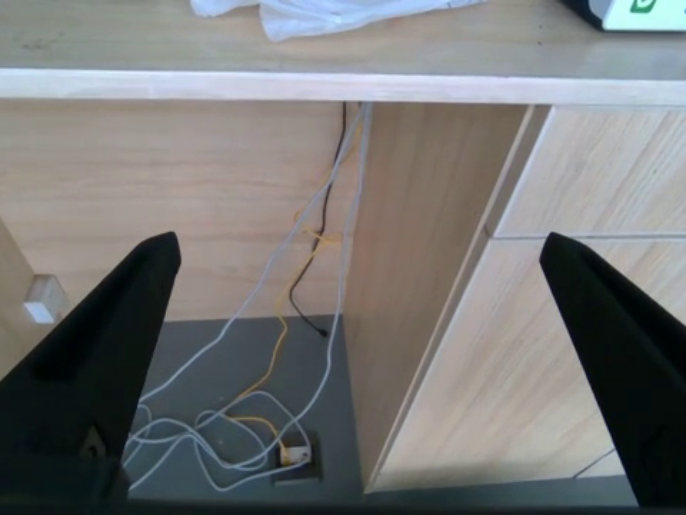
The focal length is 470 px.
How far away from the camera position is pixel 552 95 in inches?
12.85

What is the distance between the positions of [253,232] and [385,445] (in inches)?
21.27

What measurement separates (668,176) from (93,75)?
427mm

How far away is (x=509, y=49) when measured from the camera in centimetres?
34.2

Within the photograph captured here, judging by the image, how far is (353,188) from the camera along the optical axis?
1.011 m

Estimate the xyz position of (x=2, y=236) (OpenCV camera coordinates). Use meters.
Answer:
(-0.717, -0.043, 0.995)

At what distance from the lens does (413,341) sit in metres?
0.638

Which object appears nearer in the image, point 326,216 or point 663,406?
point 663,406

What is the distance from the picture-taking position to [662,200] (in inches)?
16.31

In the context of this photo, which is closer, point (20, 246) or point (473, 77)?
point (473, 77)

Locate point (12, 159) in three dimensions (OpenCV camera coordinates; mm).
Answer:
(-628, -186, 901)

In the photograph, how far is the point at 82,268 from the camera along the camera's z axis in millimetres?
1129

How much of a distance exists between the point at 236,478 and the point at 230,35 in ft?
3.280

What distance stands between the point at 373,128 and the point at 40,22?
0.581m

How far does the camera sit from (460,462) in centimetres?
87.6

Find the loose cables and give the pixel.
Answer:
[253,415]

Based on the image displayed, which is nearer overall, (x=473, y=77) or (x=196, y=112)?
(x=473, y=77)

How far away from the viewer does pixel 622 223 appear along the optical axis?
429mm
